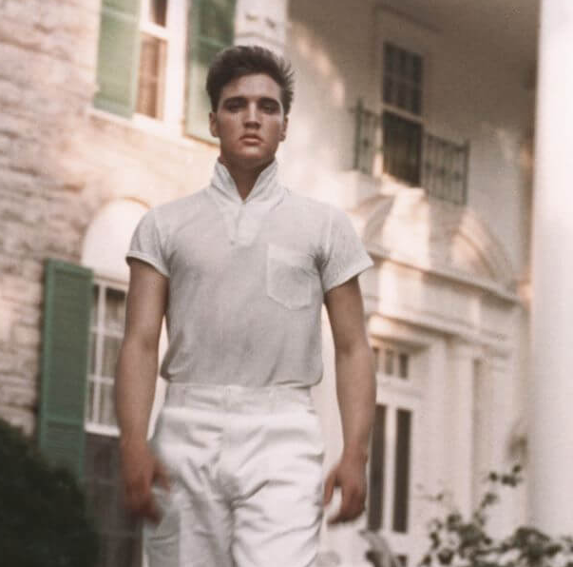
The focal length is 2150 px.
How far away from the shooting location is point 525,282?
22851mm

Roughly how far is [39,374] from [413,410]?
5.66m

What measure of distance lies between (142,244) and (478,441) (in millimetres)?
16893

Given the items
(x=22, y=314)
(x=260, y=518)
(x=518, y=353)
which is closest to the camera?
(x=260, y=518)

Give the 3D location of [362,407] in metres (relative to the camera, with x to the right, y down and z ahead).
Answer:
(0.19, 0.31, 5.30)

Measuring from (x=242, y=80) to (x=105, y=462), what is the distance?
1247 centimetres

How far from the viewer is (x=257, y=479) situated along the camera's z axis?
16.8ft

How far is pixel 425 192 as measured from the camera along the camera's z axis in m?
21.2

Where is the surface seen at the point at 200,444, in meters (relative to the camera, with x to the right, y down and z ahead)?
(-0.21, 0.39, 5.17)

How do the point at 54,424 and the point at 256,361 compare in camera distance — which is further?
the point at 54,424

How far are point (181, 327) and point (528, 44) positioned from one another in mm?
18203

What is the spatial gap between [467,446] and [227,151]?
16.6 metres

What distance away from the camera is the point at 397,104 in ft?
70.8

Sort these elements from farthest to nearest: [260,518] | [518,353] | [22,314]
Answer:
[518,353] → [22,314] → [260,518]

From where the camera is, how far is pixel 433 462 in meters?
21.6

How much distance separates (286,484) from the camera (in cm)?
515

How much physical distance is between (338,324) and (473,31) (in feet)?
56.7

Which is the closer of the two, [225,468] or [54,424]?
[225,468]

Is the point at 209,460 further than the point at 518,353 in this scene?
No

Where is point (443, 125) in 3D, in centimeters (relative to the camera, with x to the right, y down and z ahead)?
(161, -163, 2214)

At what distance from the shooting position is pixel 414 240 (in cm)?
2107

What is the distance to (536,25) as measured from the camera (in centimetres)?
2221

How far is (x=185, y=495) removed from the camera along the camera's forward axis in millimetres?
5185
